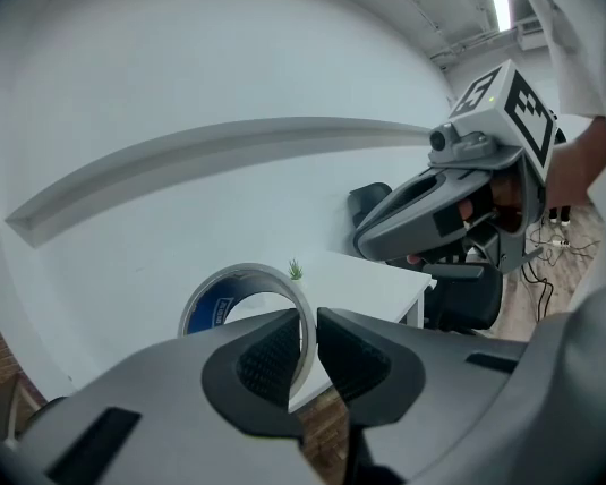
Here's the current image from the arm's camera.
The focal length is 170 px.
estimated depth of the roll at (244, 272) (cm): 11.8
estimated depth of the point at (377, 289) (cm): 53.7
sensor-to-point at (190, 186) distance (cm): 63.1
the point at (298, 217) depth value (cm): 90.1
camera depth of the point at (223, 192) (cm): 70.3
the point at (159, 152) depth from viewpoint (cm): 52.1
the point at (373, 156) distance from lens (cm): 115.6
